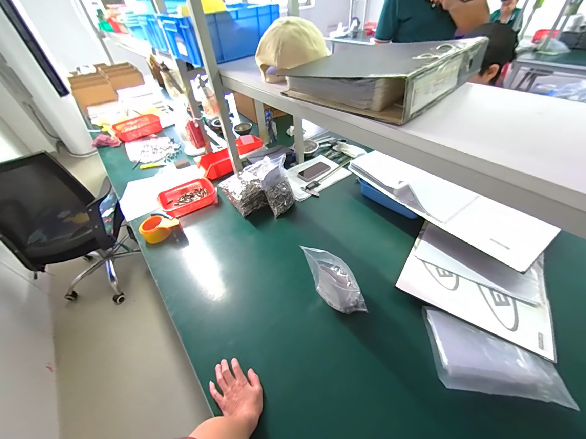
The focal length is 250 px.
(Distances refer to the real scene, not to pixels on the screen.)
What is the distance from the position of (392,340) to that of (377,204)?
0.54m

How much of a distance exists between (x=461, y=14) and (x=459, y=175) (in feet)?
4.65

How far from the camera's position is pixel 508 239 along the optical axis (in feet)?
2.36

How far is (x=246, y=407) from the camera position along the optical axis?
19.78 inches

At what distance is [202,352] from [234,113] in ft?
5.66

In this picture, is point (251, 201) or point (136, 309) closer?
point (251, 201)

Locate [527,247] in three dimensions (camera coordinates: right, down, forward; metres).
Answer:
(0.660, 0.078, 0.693)

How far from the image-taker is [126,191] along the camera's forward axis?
3.839ft

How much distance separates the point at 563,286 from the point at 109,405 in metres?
2.47

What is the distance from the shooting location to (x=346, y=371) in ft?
1.94

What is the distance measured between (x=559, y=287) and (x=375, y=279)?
1.651 feet

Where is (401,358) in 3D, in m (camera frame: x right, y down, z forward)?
(0.259, 0.332, 0.589)

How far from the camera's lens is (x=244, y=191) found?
3.006 feet

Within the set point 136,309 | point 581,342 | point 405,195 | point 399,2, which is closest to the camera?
point 581,342

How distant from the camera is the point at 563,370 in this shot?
0.56m

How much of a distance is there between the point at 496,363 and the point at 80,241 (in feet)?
6.11

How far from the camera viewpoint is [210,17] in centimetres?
70.1

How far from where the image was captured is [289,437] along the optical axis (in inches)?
19.89

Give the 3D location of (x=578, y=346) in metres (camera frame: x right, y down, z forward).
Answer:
(0.679, 0.302, 0.586)

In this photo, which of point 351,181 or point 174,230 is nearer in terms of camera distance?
point 174,230

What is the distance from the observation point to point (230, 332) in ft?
2.15

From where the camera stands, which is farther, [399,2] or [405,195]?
[399,2]

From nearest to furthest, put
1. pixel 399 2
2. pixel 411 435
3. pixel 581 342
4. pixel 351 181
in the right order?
pixel 411 435 < pixel 581 342 < pixel 351 181 < pixel 399 2
